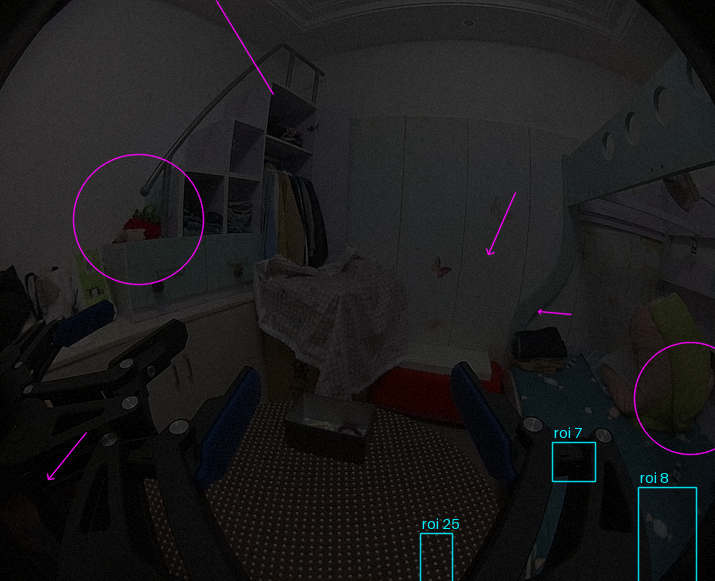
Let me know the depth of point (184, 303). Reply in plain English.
It's about 1.01 m away.
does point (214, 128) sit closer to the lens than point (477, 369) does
yep
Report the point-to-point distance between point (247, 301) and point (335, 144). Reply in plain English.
That's roughly 1.19 m.
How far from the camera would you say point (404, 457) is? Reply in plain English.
0.43 m, roughly.
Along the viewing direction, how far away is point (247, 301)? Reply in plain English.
Approximately 1.22 m.
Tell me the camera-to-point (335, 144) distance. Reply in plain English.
1.65 m.
